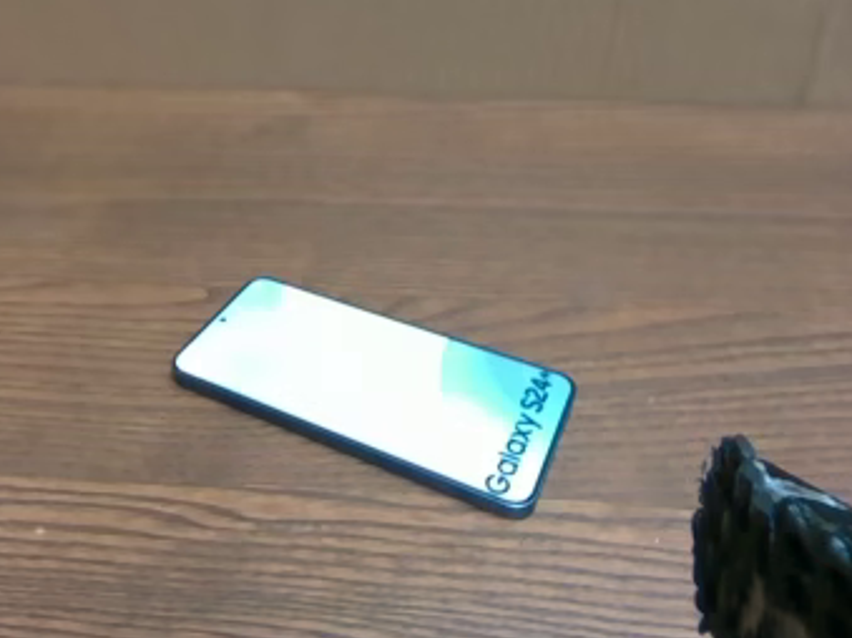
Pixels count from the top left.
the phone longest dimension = 161 millimeters
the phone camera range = 338 millimeters
